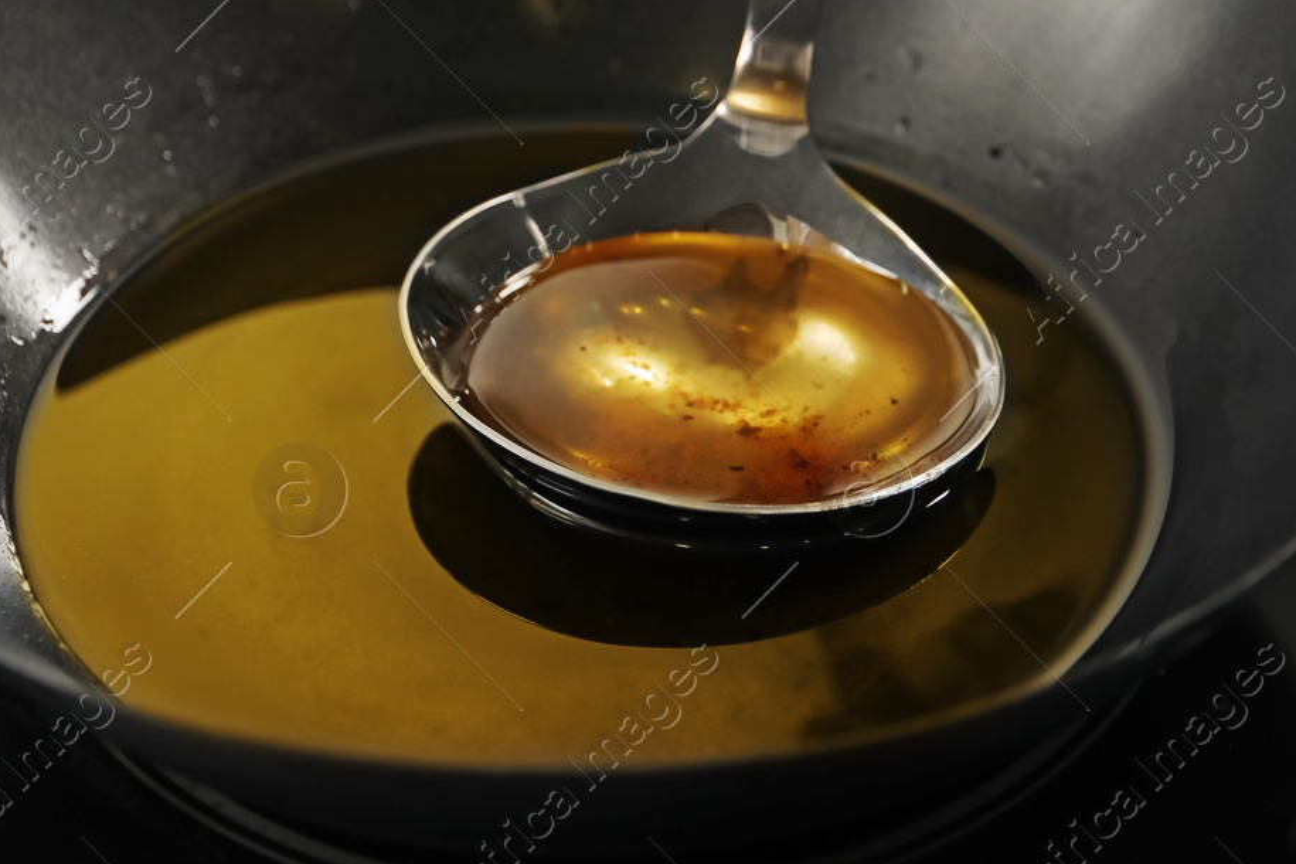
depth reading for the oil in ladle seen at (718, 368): 20 inches.
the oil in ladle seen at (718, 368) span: 3 inches.
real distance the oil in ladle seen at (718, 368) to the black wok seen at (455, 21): 4 inches.
